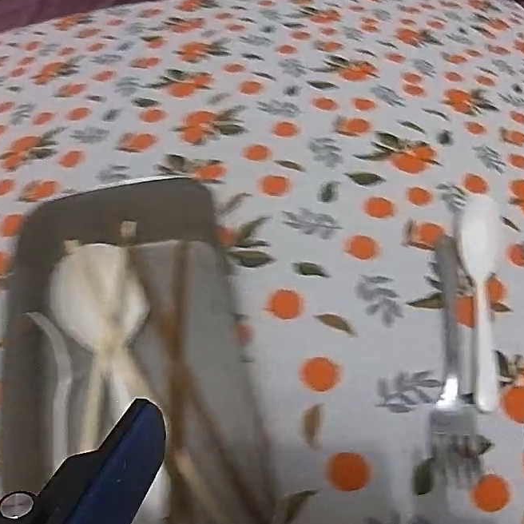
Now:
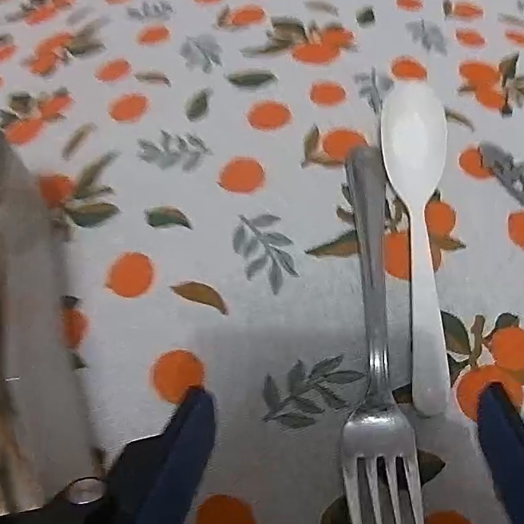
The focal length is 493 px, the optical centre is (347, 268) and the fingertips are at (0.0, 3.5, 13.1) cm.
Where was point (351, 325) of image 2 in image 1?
[437, 352]
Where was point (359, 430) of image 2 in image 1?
[441, 419]
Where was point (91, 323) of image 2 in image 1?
[255, 333]
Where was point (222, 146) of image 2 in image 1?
[347, 224]
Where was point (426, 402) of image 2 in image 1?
[483, 404]
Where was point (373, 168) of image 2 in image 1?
[450, 252]
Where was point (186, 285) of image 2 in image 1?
[325, 315]
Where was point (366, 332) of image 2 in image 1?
[446, 357]
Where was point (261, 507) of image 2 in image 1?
[373, 462]
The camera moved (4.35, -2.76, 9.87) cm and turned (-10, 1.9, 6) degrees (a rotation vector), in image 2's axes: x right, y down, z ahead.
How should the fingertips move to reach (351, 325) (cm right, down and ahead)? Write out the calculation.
Match in image 1: (437, 352)
Lens distortion: small
Corrected for the turn = (437, 352) rotated by (10, -1.9, -6) degrees = (423, 256)
Parallax in x = 423 − 351 = 72 px
Pixels from centre = 423 − 347 = 76 px
Depth = (focal length × move right − pixels from centre × move ahead) / parallax = (493 × 4.35 − 76 × 9.87) / 72 = (2144.55 − 750.12) / 72 = 1394.43 / 72 = 19.4 cm
Right of the camera = (x − centre x) × depth / focal length = (351 − 347) × 19.4 / 493 = 0.2 cm
Down from the camera = (y − centre y) × depth / focal length = (325 − 268) × 19.4 / 493 = 2.2 cm
From the fingertips = (right, down, depth) − fingertips = (0.2, 2.2, 19.4) − (0.0, 3.5, 13.1) = (0.2, -1.3, 6.3) cm
If I closed now, would that point be between the fingertips? no
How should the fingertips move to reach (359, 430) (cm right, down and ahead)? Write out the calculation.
Match in image 1: (441, 419)
Lens distortion: small
Corrected for the turn = (441, 419) rotated by (10, -1.9, -6) degrees = (431, 319)
Parallax in y = 319 − 430 = -111 px
Pixels from centre = 319 − 268 = 51 px
Depth = (focal length × move down − pixels from centre × move ahead) / parallax = (493 × (-2.76) − 51 × 9.87) / (-111) = (-1360.68 − 503.37) / (-111) = -1864.05 / (-111) = 16.8 cm
Right of the camera ≈ 0.4 cm
Down from the camera ≈ 5.8 cm
From the fingertips = (right, down, depth) − fingertips = (0.4, 5.8, 16.8) − (0.0, 3.5, 13.1) = (0.4, 2.3, 3.7) cm
If I closed now, would that point be between the fingertips? no
